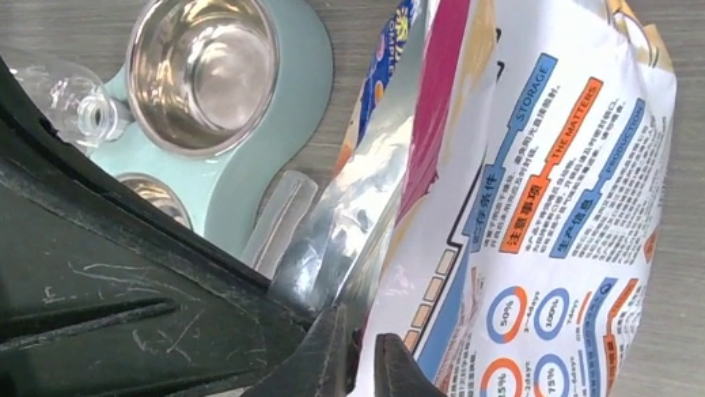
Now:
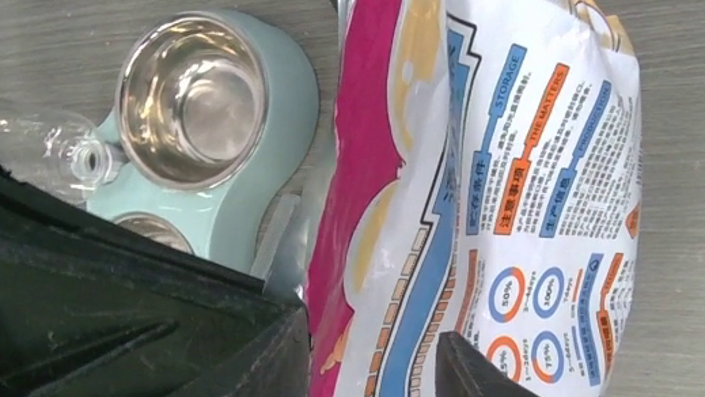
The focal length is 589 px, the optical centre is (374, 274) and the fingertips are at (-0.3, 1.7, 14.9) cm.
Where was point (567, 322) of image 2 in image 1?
[572, 346]
